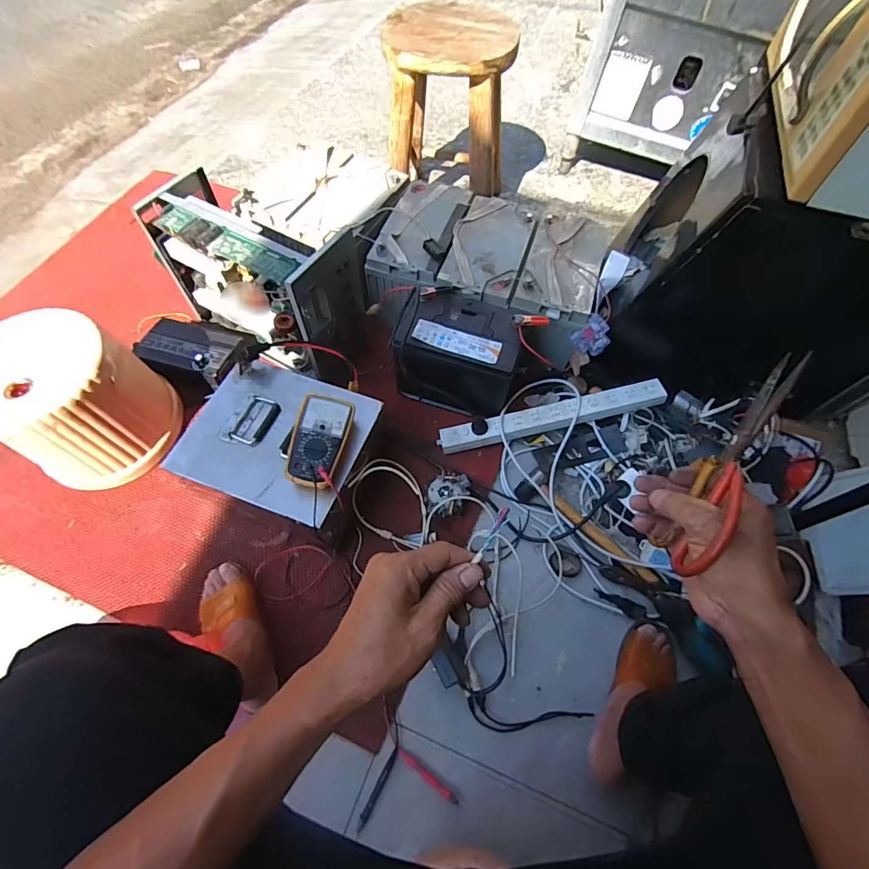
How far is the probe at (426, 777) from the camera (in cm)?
71.6
